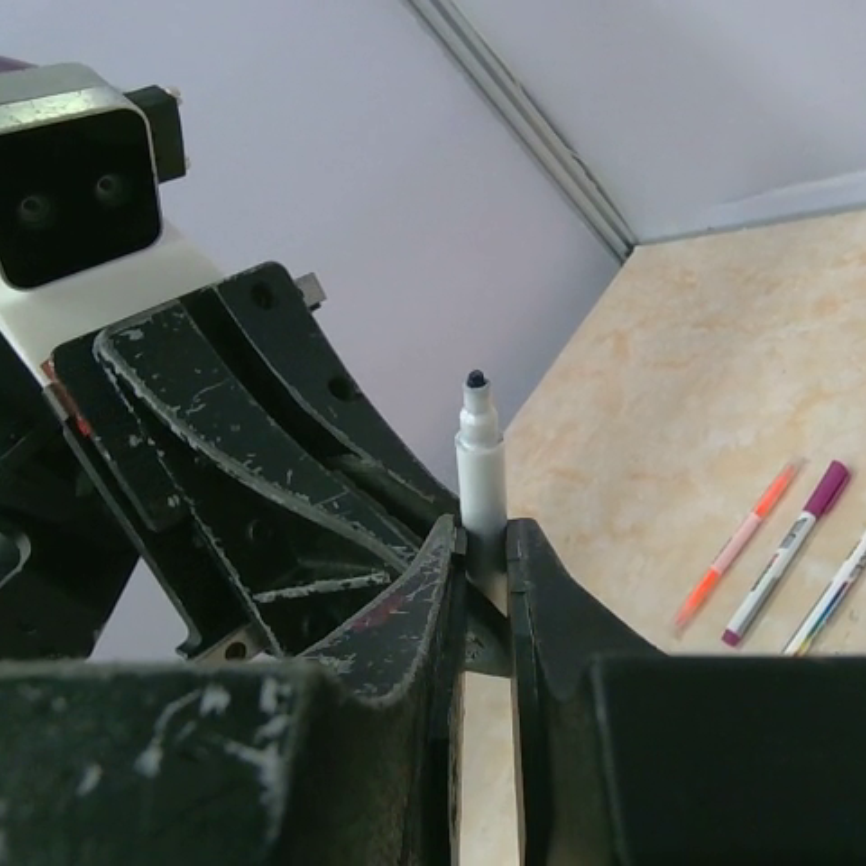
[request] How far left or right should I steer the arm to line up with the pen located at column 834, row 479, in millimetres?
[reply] 215 millimeters right.
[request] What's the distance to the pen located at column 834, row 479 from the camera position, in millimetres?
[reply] 460 millimeters.
